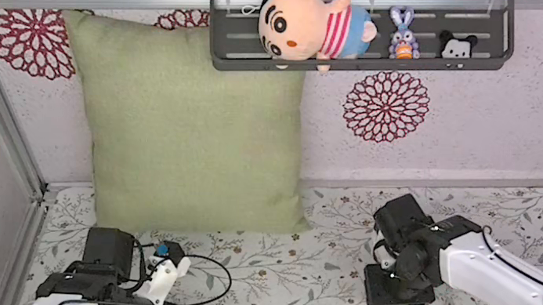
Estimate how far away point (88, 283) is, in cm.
63.8
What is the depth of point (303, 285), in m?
1.08
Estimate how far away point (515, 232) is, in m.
1.17
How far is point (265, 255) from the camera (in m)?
1.13
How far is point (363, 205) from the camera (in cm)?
121.6
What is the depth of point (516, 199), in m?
1.22
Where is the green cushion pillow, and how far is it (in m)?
(195, 125), 0.997 m
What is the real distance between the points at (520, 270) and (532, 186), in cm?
72.7
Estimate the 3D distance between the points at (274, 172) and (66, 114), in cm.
42.8
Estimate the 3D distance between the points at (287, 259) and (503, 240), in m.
0.43
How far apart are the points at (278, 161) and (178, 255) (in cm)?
29.9
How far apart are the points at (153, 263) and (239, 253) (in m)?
0.34
